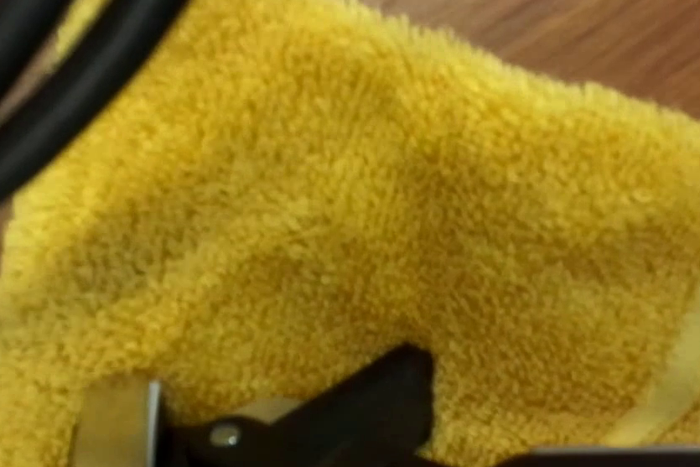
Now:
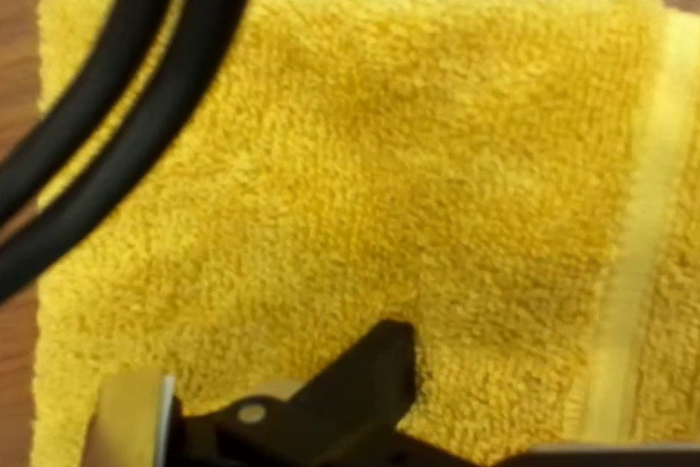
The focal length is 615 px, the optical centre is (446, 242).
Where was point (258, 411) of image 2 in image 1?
on the gripper
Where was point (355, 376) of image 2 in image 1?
on the gripper
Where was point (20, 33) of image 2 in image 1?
out of view
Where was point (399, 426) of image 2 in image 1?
on the gripper
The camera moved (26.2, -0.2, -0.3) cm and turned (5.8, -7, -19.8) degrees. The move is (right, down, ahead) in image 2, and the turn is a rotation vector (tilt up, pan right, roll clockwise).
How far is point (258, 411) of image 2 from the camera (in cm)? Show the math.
Same point in image 1: it moves with the camera, so can't triangulate
Depth by eye: about 10.7 cm
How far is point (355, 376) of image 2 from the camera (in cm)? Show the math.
Same point in image 1: it moves with the camera, so can't triangulate
Depth by eye: about 11.8 cm
